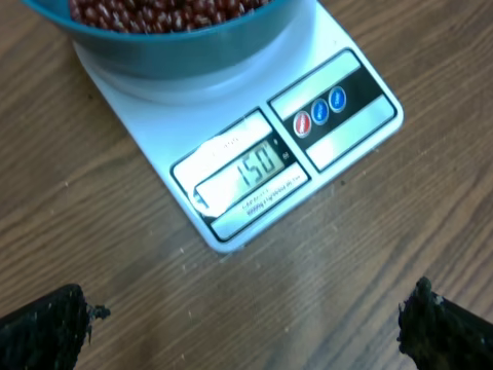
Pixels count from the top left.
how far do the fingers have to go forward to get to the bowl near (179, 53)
About 7.9 centimeters, forward only.
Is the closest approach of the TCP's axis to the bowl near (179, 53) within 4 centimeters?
nope
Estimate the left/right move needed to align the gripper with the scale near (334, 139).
Roughly 5.2 centimeters to the right.
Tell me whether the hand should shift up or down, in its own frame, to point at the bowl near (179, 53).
It's up in the gripper's frame.
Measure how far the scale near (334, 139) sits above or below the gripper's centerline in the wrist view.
Moving 0.6 centimeters up aligns it.
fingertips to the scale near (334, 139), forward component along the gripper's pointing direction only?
The scale near (334, 139): 13.0 centimeters.
